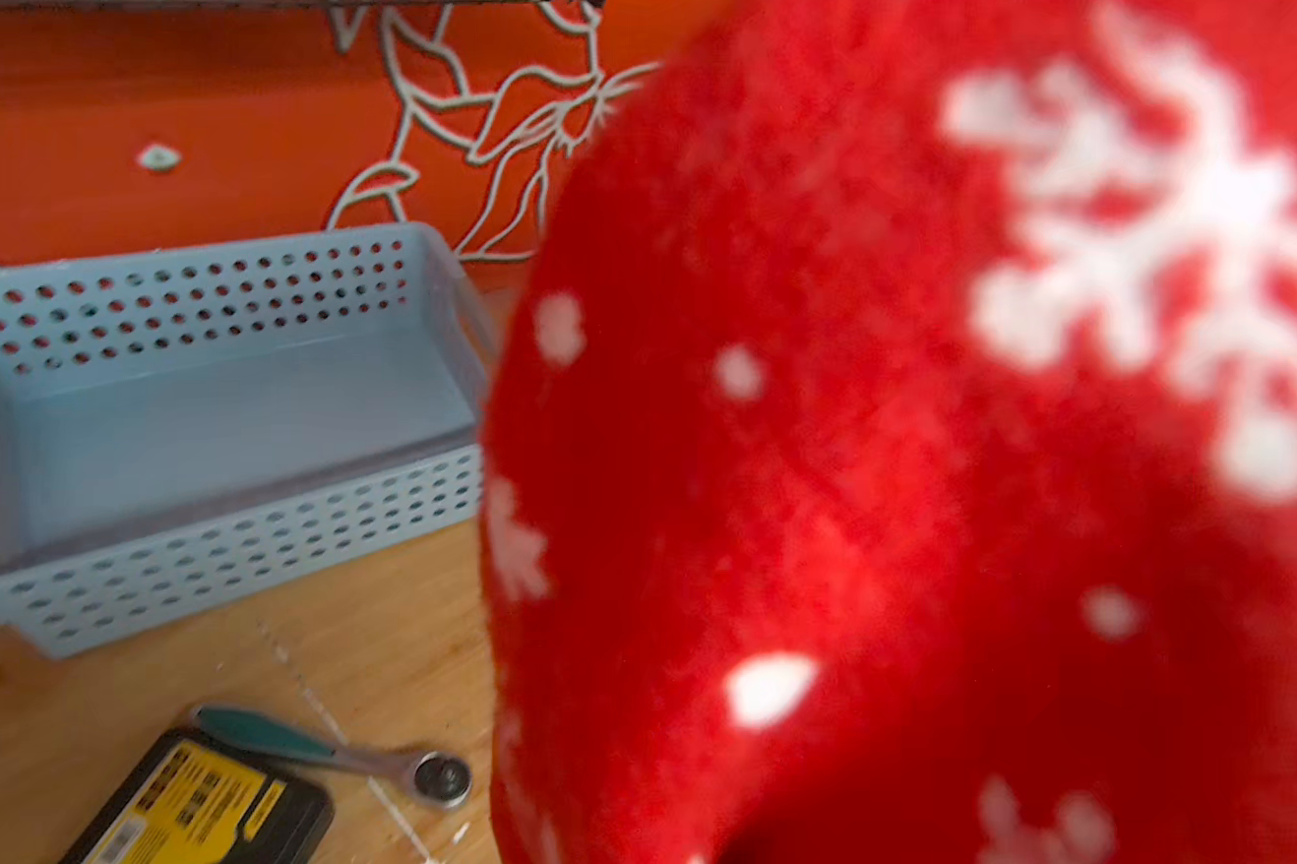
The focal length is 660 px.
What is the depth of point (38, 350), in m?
0.405
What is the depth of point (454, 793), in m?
0.346
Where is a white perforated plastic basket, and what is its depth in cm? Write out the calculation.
Location: (213, 428)
Edges: (182, 250), (222, 602)
Span in pixels = √((222 − 182)² + (602 − 250)²) = 354 px
Actual span ≈ 21.6 cm
Depth = focal length × actual span / span in pixels = 660 × 21.6 / 354 = 40.3 cm
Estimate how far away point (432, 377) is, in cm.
52.0
